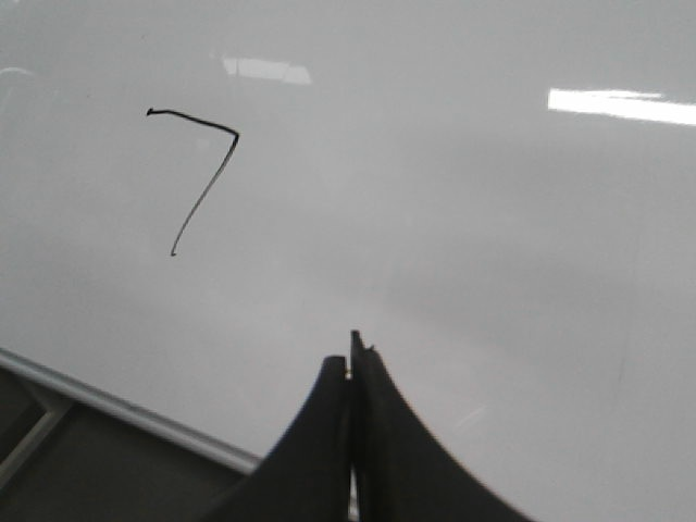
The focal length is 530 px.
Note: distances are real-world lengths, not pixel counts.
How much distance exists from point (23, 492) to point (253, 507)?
1.342 meters

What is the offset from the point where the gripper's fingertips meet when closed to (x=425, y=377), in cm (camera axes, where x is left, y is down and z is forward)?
(-5.2, 5.5, 24.5)

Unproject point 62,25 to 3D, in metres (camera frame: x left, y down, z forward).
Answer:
(0.226, -0.178, 0.432)

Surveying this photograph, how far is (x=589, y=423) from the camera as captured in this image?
32.4 centimetres

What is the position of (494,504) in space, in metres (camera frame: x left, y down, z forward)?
(-0.018, 0.030, 0.064)

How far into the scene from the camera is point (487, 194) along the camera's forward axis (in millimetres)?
321

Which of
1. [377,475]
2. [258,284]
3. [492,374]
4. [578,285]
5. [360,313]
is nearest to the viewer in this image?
[377,475]

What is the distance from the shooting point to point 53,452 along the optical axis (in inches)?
46.66

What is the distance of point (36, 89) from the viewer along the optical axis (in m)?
0.457

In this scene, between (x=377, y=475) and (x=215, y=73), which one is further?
(x=215, y=73)

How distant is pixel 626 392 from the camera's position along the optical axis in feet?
1.022

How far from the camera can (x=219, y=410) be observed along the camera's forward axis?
440mm

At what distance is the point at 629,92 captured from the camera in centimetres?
28.2

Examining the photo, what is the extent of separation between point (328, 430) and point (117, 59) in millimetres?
416

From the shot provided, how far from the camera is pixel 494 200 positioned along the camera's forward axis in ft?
1.051

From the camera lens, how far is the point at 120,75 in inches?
16.58

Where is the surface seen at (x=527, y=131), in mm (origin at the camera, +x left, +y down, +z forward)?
(-104, -67, 305)

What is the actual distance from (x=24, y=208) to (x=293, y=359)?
296 millimetres

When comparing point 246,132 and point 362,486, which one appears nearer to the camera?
point 362,486

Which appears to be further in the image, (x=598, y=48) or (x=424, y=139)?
(x=424, y=139)

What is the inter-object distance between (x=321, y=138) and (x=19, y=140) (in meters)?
0.298

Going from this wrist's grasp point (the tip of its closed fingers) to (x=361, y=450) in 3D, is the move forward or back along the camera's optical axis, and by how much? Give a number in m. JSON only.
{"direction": "back", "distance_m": 0.029}

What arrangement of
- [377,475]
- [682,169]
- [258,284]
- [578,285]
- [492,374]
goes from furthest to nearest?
[258,284]
[492,374]
[578,285]
[682,169]
[377,475]

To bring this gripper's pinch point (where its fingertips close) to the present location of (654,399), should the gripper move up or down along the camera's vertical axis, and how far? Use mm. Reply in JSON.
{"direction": "down", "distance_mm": 54}

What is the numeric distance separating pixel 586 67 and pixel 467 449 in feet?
0.806

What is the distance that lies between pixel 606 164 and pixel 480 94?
7.9 centimetres

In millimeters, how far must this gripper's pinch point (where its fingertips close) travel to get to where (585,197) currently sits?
233
